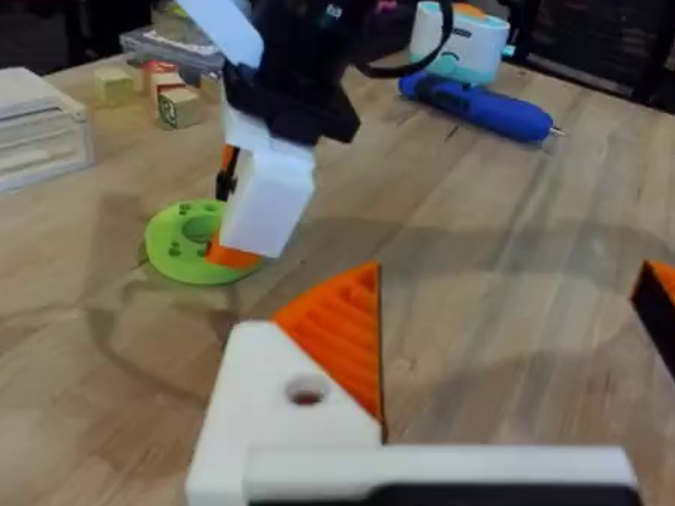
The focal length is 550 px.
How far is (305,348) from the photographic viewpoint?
0.142 m

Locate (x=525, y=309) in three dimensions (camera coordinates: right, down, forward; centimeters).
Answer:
(14.9, 4.5, 42.4)

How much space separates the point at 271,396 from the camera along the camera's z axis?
12.6cm

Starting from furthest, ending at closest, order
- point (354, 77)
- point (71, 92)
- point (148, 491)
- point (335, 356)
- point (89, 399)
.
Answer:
point (354, 77) → point (71, 92) → point (89, 399) → point (148, 491) → point (335, 356)

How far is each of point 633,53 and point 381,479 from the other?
72.11 inches

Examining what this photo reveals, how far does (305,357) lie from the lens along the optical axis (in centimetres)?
13.8

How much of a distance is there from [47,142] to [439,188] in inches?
14.18

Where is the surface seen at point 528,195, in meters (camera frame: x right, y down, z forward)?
(0.203, -0.062, 0.569)

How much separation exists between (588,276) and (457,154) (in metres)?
0.223

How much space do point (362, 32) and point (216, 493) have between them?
24.2 cm

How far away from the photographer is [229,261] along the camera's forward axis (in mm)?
377

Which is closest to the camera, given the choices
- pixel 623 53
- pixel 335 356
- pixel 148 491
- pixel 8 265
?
pixel 335 356

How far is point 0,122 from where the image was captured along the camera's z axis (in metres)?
0.473

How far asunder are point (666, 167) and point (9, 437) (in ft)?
2.375

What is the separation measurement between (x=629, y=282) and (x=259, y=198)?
13.85 inches

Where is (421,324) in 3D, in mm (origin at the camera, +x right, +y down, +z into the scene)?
(62, 53, 399)

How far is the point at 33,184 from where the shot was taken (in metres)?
0.480

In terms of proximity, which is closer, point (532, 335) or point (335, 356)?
point (335, 356)

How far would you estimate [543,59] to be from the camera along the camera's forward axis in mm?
1741

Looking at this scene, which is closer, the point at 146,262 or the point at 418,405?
the point at 418,405

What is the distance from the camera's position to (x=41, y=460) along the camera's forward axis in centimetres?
29.2

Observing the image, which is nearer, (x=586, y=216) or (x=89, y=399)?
(x=89, y=399)

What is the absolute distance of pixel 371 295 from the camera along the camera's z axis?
0.530ft
